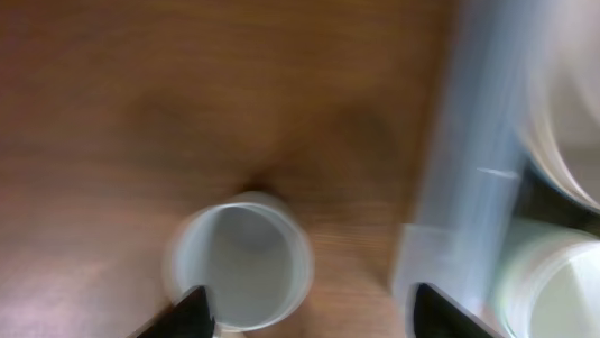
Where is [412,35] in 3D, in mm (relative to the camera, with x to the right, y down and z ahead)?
(85, -101, 272)

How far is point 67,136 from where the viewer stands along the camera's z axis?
0.281 m

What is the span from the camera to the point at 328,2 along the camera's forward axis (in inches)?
10.55

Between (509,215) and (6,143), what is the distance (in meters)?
0.398

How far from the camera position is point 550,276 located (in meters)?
0.185

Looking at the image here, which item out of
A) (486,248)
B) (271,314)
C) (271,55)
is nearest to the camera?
(271,314)

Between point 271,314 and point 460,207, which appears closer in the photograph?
point 271,314

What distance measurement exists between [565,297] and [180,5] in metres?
0.311

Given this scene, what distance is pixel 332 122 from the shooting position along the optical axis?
0.281 meters

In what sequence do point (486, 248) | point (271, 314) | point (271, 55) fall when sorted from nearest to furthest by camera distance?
1. point (271, 314)
2. point (271, 55)
3. point (486, 248)

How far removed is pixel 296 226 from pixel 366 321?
10.6 centimetres

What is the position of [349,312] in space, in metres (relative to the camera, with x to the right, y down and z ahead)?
(0.042, 0.122, 0.306)

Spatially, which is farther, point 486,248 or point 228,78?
point 486,248

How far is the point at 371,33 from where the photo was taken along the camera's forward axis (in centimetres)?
27.1

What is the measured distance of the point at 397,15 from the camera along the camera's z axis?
0.269m

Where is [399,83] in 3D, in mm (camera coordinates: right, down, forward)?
(77, -65, 277)

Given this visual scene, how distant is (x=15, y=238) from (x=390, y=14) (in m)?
0.338

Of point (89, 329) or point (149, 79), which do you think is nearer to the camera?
point (149, 79)

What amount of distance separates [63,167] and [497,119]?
0.339m

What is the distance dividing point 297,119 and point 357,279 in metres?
0.140

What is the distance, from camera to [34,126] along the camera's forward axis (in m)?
0.280

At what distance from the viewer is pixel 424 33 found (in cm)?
27.1

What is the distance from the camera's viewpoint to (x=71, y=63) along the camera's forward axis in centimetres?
27.3
